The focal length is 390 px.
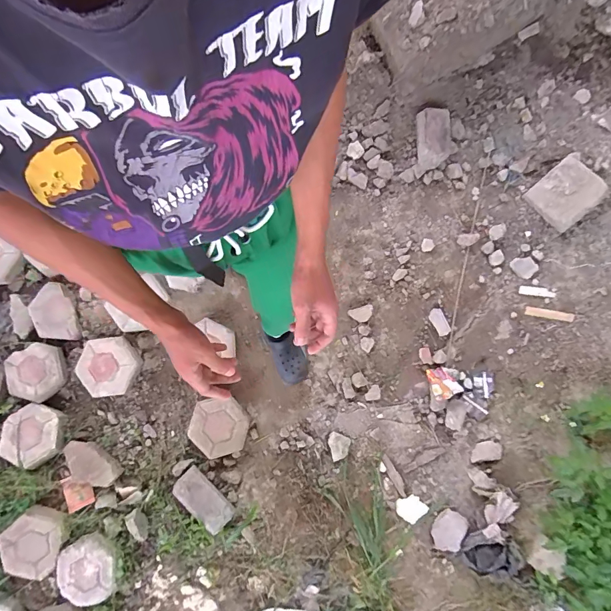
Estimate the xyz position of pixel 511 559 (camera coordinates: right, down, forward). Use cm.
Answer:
(66.0, 81.9, 127.2)

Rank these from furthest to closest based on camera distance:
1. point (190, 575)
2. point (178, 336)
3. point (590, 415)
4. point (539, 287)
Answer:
point (539, 287)
point (590, 415)
point (190, 575)
point (178, 336)

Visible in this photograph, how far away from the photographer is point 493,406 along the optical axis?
4.720ft

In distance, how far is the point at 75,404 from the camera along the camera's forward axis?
1321 mm

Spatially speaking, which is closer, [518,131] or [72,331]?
[72,331]

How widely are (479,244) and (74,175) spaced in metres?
1.487

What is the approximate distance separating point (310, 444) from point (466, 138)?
127.9 cm

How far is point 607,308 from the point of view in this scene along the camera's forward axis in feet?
4.719

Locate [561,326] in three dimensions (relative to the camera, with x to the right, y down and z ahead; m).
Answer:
(0.933, 0.077, 1.470)

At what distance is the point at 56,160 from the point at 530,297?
5.238 feet

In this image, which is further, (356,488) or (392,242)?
(392,242)

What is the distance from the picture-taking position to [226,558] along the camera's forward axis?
124.5 cm

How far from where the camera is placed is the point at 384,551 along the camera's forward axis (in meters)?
1.284

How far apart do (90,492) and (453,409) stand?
4.242ft

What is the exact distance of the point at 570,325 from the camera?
1.466m

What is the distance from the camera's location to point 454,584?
1.304 m

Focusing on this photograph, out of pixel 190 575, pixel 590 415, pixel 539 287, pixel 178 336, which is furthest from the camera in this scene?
pixel 539 287

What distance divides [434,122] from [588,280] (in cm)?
79.8

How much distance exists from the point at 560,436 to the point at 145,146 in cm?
154.4

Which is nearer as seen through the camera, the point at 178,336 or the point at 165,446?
the point at 178,336

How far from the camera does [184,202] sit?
37.2 cm

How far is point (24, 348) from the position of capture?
4.317ft

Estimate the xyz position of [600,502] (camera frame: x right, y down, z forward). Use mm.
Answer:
(871, 584, 1188)
